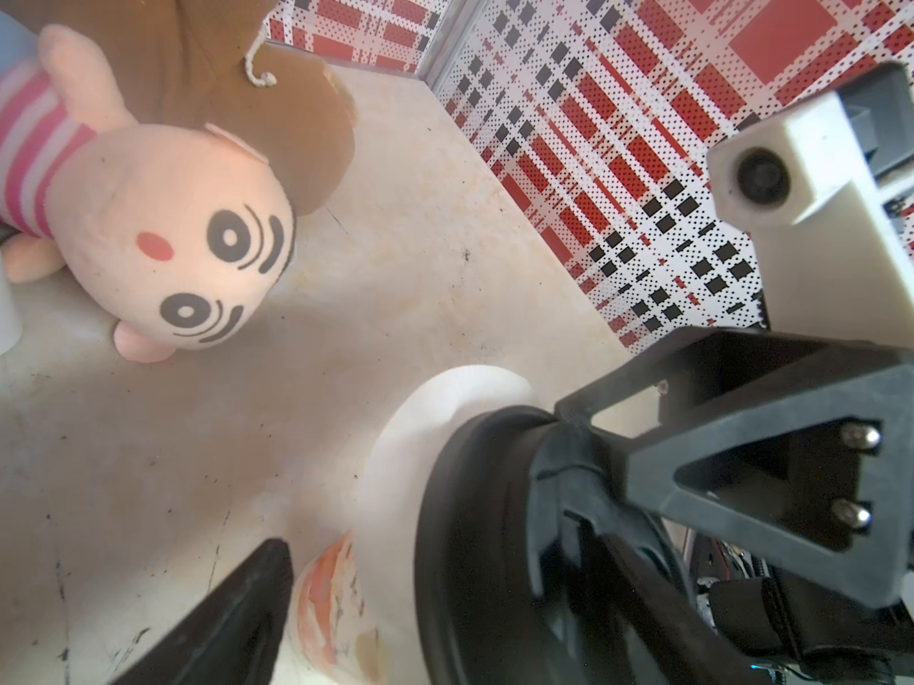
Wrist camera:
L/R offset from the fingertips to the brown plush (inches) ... left 6.0
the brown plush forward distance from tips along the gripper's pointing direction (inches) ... 8.1
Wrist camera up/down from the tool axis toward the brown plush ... up
